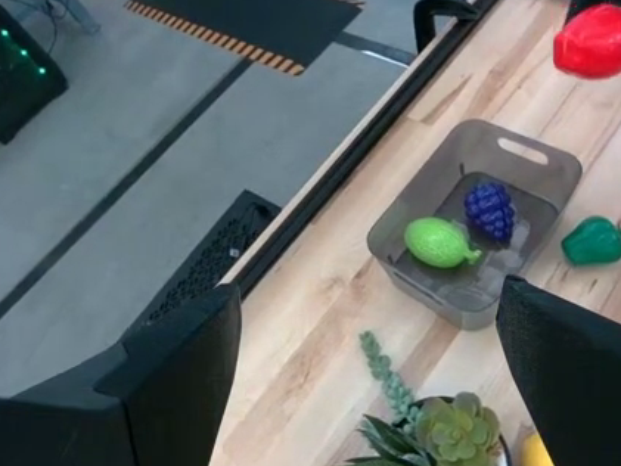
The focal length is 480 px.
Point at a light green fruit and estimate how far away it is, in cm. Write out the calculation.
Location: (437, 241)
Edges: (404, 232), (479, 256)
Apparent span = sqrt((479 - 404)^2 + (256 - 232)^2) = 79 px
Actual span: about 8.1 cm
Distance = focal length * actual span / apparent span = 480 * 8.1 / 79 = 49.2 cm
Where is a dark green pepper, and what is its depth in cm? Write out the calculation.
Location: (593, 245)
Edges: (590, 217), (594, 263)
Apparent span = sqrt((594 - 590)^2 + (263 - 217)^2) = 46 px
Actual span: about 4.4 cm
Distance = focal length * actual span / apparent span = 480 * 4.4 / 46 = 45.9 cm
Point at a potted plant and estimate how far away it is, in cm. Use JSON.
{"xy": [440, 443], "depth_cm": 37.0}
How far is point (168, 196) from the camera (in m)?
1.93
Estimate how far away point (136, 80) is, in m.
2.43
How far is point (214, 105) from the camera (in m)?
2.15
